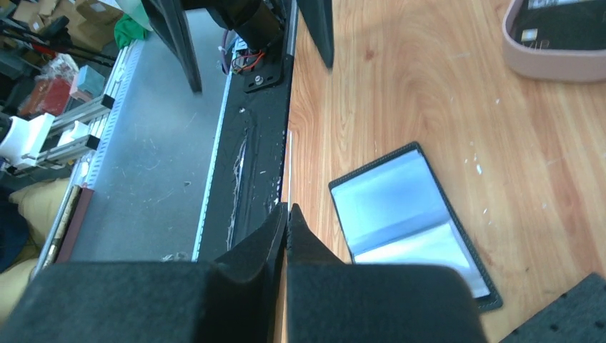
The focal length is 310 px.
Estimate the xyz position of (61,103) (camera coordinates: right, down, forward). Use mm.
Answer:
(-2384, -655, 3034)

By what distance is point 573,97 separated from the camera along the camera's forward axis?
25.7 centimetres

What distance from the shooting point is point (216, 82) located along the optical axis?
53.8cm

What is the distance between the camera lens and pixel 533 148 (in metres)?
0.258

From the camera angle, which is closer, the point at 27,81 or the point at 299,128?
the point at 299,128

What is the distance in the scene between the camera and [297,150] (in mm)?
389

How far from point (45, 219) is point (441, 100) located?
921 mm

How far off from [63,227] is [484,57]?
2.247 ft

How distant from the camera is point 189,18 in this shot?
70.2cm

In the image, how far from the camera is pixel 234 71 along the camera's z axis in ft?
1.707

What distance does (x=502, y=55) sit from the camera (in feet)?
0.990

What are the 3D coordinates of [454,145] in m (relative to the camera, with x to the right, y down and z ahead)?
(0.147, -0.023, 0.293)

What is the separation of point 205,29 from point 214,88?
192 mm

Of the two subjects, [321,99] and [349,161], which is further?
[321,99]

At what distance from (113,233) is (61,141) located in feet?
1.354

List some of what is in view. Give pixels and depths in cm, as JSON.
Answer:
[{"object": "oval tray", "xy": [550, 68], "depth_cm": 25.2}, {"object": "card holder", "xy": [410, 215], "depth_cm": 27.6}, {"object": "dark card", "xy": [554, 21], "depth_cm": 26.9}]

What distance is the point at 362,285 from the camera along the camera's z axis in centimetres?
3.2

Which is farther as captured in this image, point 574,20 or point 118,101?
point 118,101
